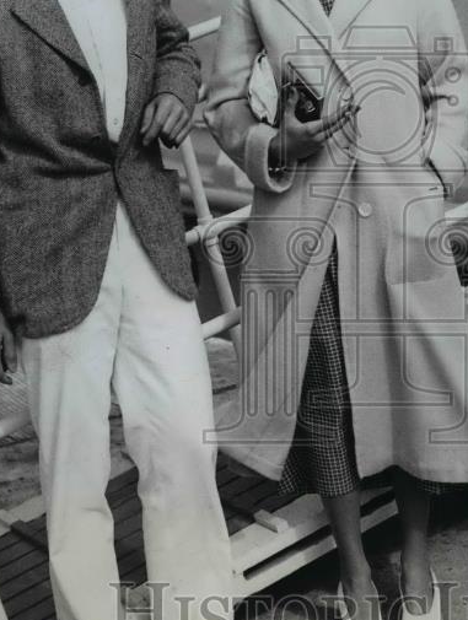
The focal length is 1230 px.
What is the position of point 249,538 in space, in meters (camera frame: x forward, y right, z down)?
(2.83, 0.04, 0.52)

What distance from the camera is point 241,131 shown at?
260 centimetres

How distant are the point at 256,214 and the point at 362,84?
1.18 ft

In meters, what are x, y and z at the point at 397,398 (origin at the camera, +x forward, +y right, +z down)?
(2.68, 0.35, 0.19)

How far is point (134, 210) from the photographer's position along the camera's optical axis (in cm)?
245

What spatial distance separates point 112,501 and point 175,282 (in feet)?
2.83

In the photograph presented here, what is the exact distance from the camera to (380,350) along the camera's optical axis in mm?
2647

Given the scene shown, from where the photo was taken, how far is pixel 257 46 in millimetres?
2624

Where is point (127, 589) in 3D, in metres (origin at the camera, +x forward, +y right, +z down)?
(2.69, -0.23, 0.60)

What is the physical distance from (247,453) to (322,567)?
0.47 meters

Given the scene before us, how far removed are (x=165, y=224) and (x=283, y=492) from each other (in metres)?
0.72

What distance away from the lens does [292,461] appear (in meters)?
2.77

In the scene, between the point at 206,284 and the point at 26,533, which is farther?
the point at 206,284

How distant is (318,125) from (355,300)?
0.38 meters

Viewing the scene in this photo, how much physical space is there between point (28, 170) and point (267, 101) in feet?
1.75

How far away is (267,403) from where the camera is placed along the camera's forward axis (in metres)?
2.72

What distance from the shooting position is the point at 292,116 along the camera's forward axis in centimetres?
252

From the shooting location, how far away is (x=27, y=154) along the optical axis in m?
2.39

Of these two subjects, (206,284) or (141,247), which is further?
(206,284)

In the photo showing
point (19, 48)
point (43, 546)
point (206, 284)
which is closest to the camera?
point (19, 48)

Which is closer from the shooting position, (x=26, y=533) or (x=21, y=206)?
(x=21, y=206)

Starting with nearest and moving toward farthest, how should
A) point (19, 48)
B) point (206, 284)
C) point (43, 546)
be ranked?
point (19, 48) → point (43, 546) → point (206, 284)

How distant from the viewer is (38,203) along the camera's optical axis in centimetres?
239
